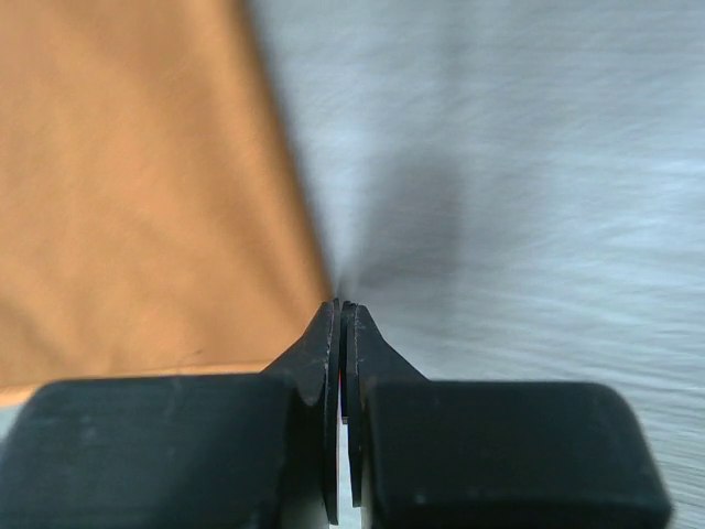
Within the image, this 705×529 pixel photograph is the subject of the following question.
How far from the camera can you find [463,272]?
0.482 ft

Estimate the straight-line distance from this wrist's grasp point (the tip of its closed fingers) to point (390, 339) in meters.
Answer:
0.02

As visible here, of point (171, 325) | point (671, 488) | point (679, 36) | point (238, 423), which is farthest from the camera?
point (171, 325)

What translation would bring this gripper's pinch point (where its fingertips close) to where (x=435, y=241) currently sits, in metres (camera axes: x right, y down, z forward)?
(0.030, -0.025, -0.003)

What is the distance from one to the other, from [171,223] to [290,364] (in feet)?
0.35

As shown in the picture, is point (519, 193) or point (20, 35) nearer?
point (519, 193)

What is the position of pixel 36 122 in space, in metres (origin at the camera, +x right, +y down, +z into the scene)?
(-0.130, -0.058, 0.175)

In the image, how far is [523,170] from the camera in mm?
131

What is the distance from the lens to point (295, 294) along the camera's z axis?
0.546ft

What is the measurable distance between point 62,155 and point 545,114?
0.606 ft

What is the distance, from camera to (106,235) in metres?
0.18

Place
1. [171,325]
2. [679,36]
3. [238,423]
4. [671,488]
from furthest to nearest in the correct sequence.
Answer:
[171,325] → [671,488] → [679,36] → [238,423]

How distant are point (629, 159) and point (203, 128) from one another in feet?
0.46

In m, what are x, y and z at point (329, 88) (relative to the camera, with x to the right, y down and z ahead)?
(-0.008, -0.057, 0.139)

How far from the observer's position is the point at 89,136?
17.0 centimetres

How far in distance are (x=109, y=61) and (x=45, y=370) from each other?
16.1 cm

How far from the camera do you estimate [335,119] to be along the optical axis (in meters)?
0.14

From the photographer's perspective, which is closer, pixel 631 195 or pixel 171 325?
pixel 631 195

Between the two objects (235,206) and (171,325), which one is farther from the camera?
(171,325)

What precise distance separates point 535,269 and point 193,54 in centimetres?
13.7

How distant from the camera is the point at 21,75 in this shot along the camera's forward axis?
17.0cm

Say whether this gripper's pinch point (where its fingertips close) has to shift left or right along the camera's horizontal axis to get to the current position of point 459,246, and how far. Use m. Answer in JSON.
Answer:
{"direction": "right", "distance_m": 0.038}

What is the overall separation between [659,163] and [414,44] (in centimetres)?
7.8

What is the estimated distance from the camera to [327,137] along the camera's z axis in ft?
0.47

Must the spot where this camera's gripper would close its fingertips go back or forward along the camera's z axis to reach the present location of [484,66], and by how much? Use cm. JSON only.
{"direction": "back", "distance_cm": 2.4}

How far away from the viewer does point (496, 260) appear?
143 millimetres

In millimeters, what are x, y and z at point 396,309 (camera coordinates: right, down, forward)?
(15, 17, 159)
